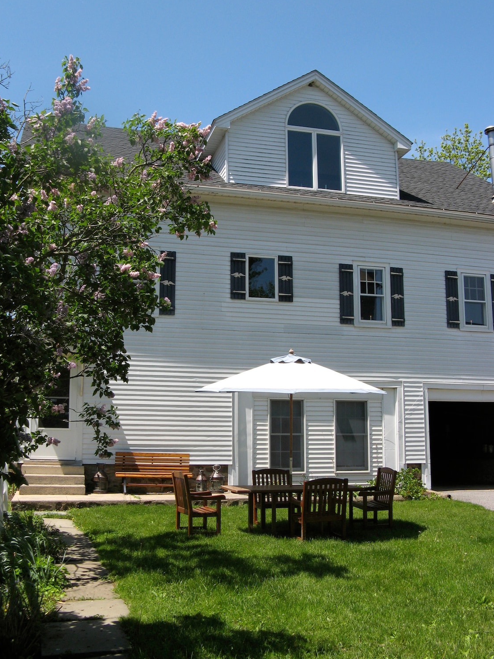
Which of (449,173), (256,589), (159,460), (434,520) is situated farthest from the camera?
(449,173)

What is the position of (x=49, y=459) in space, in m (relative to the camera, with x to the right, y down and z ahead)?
(-4.23, 2.78, 13.48)

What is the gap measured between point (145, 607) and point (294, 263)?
1059 centimetres

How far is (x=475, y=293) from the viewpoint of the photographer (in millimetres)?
16696

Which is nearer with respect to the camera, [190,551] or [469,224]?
[190,551]

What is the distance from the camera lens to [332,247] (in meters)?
15.5

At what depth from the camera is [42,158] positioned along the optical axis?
578cm

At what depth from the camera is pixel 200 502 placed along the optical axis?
12178mm

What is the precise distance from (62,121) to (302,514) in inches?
233

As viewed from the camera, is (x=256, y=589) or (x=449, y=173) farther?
(x=449, y=173)

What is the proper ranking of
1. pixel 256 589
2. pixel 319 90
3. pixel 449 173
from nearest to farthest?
pixel 256 589, pixel 319 90, pixel 449 173

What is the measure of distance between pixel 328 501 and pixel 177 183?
498 cm

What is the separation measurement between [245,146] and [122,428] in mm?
7410

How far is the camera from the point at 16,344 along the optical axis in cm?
468

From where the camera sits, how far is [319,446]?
14.8 meters

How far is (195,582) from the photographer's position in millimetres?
6427

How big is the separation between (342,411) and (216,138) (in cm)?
754

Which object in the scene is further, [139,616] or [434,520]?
[434,520]

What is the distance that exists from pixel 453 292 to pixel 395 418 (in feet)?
12.1

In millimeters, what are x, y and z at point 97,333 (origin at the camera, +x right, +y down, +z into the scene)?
(-1532, 41, 6439)

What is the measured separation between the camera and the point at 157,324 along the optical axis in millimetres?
14134

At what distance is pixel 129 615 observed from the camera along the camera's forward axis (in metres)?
5.43

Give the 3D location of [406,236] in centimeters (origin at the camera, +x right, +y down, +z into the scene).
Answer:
(412, -240, 1615)
